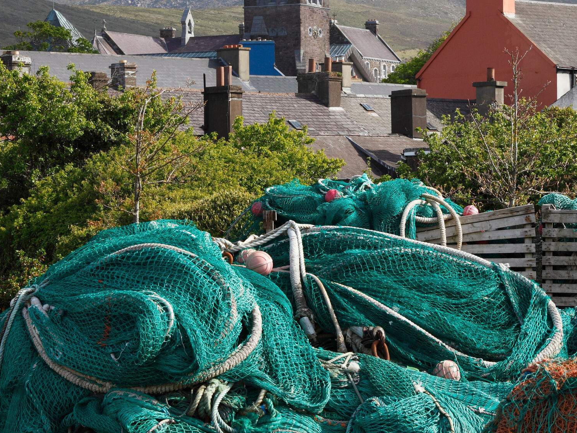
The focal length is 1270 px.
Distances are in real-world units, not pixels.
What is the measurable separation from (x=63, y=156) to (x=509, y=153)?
1013 cm

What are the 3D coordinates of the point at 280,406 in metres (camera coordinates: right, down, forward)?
(-0.05, 1.24, 8.43)

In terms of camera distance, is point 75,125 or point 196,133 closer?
point 75,125

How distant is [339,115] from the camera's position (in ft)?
146

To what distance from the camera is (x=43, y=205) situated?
25.0 meters

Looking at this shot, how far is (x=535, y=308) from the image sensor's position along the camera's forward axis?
983 centimetres

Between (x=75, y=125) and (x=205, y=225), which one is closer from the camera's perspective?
(x=205, y=225)

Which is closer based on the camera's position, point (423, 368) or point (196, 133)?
point (423, 368)

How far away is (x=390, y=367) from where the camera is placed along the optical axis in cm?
864

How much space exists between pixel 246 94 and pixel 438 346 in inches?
1326

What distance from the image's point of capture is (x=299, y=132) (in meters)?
32.3

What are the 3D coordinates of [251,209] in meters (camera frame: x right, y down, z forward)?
(-0.38, -0.07, 13.42)

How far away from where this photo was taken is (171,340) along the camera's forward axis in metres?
8.22

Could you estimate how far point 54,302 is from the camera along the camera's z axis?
9025 millimetres

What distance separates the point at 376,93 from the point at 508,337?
192 ft

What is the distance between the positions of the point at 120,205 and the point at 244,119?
1845 centimetres

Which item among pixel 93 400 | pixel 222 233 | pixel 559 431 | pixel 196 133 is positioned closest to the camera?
pixel 559 431

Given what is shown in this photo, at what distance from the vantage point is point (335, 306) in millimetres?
9842

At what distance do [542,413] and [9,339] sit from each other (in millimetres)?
3867

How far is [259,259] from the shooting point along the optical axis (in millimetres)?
9799

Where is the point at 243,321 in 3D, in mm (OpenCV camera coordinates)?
(-301, 707, 8631)

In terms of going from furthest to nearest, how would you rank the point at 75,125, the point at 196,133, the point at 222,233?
the point at 196,133 → the point at 75,125 → the point at 222,233

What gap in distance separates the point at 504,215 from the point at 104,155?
13.9 m
